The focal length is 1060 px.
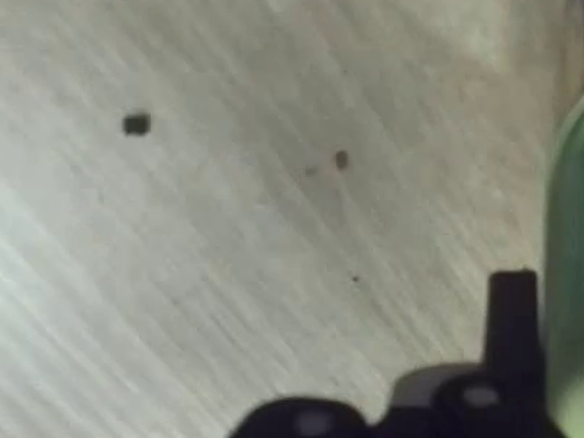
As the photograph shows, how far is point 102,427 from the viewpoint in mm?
263

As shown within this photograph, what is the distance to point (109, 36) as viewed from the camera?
0.729 feet

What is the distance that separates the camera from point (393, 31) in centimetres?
22.7

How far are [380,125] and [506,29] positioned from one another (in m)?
0.035

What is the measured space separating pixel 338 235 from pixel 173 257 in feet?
0.118

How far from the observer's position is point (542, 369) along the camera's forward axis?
0.425 ft

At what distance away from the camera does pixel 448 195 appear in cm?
24.6

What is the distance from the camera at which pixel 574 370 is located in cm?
13.1

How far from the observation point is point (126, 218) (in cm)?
24.0

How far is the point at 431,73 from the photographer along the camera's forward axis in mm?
232

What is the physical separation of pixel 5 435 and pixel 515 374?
0.536 feet

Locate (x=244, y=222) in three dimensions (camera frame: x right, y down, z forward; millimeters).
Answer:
(-10, 1, 244)

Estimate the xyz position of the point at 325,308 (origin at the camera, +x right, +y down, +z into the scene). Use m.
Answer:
(0.008, 0.021, 0.255)

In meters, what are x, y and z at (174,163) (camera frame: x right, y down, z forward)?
(-0.024, -0.012, 0.235)

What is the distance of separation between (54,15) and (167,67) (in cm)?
2.3

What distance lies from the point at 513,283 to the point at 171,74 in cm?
10.0

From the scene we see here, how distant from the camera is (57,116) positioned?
0.750 feet
